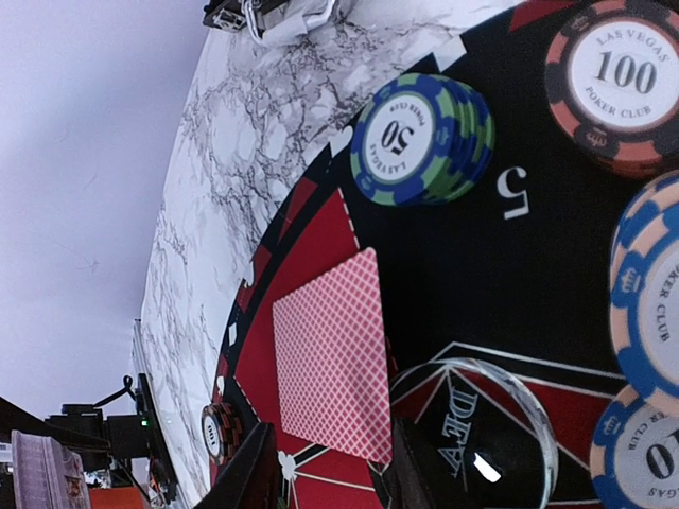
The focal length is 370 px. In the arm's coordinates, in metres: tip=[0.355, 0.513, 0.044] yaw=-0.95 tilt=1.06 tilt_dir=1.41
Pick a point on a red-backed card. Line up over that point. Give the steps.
Red-backed card: pixel (329, 328)
Going straight down, the gripper lands at: (377, 426)
Offset right in the image ≈ -0.027 m
Offset up in the image ≈ 0.031 m
Image right, in the arm's axes = (cos(yaw), sin(yaw)) = (cos(-0.95), sin(-0.95)) = (0.582, -0.813)
Image up, in the arm's axes = (-sin(yaw), cos(yaw)) = (0.813, 0.582)
Move = offset right × image right + offset up × image up = -0.027 × (0.582, -0.813) + 0.031 × (0.813, 0.582) = (0.009, 0.040) m
Goal = tip + move = (0.355, 0.513) + (0.009, 0.040) = (0.364, 0.553) m
Distance to move = √(0.009² + 0.040²) = 0.041 m
Lined up to begin with (within 0.02 m)? 0.041 ≥ 0.02, so no
